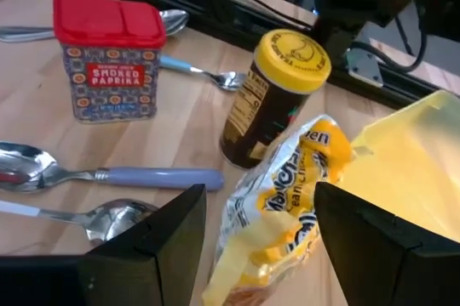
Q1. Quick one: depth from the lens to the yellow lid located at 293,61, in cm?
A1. 16.6 cm

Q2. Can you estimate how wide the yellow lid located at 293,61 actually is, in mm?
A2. 46 mm

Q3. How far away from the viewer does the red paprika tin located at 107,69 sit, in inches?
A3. 7.4 in

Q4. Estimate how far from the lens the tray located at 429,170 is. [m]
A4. 0.323 m

